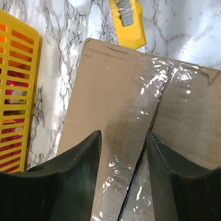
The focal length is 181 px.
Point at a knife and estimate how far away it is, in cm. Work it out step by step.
Location: (127, 19)
Edges: (115, 25), (142, 22)
Span in the image = sqrt((142 - 115)**2 + (25 - 22)**2) = 27 px
Physical span ~ 2.1 cm
Depth = focal length * physical span / span in the image = 181 * 2.1 / 27 = 14.1 cm
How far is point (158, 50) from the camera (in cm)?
23.9
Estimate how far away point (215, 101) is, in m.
0.128
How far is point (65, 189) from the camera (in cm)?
6.6
